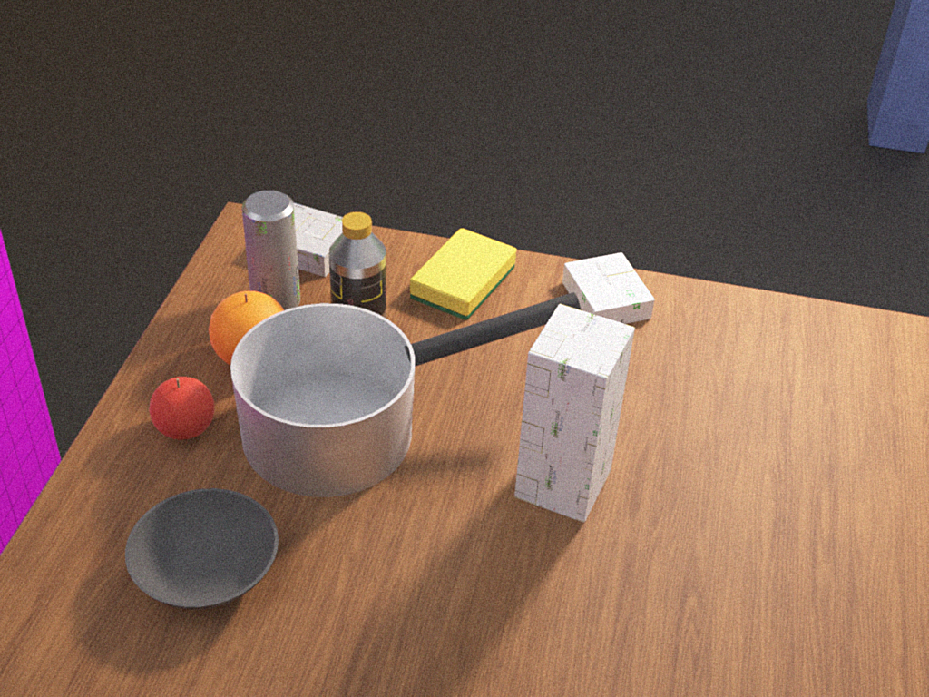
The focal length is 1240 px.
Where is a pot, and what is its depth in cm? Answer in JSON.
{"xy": [341, 386], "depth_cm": 126.0}
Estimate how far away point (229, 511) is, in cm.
111.2
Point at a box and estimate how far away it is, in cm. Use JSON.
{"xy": [609, 289], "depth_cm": 135.5}
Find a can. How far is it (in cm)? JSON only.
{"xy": [272, 247], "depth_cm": 127.5}
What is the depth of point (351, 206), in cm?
264.6
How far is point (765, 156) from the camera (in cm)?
285.3
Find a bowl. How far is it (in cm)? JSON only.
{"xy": [201, 548], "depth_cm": 109.8}
